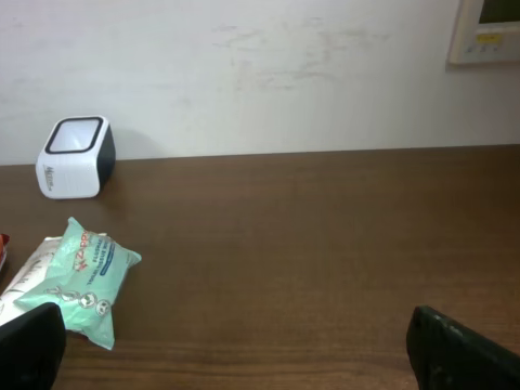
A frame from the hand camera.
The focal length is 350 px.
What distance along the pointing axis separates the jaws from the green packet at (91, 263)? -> The forward offset of the green packet at (91, 263) from the gripper's fingertips along the approach axis is 18.9 centimetres.
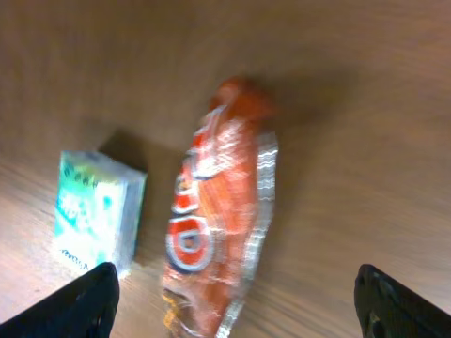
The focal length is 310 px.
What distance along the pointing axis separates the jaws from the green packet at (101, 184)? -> The forward offset of the green packet at (101, 184) from the gripper's fingertips along the approach axis is 7.9 centimetres.
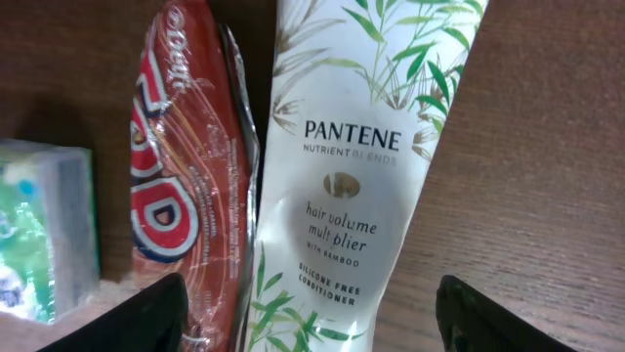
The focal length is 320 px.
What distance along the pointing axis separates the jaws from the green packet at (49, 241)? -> The forward offset of the green packet at (49, 241) from the gripper's fingertips along the approach axis is 2.9 centimetres.
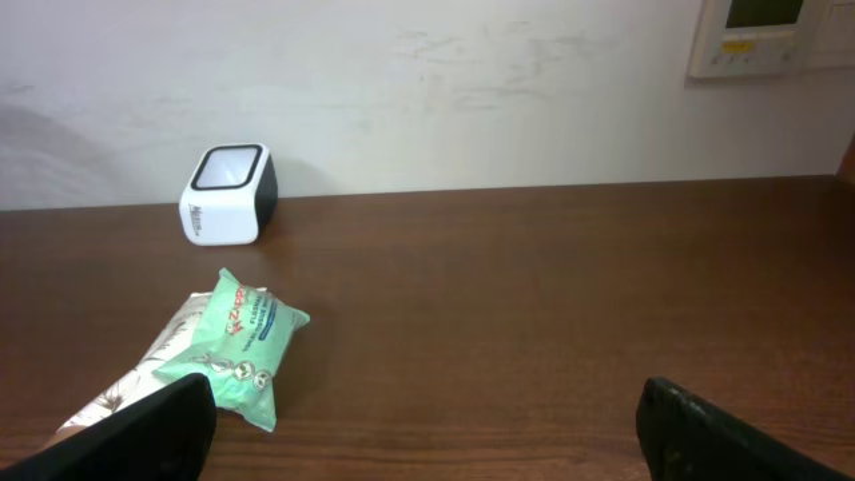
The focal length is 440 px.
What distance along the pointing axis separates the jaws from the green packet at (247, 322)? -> The forward offset of the green packet at (247, 322) from the gripper's fingertips along the approach axis is 19.1 centimetres.
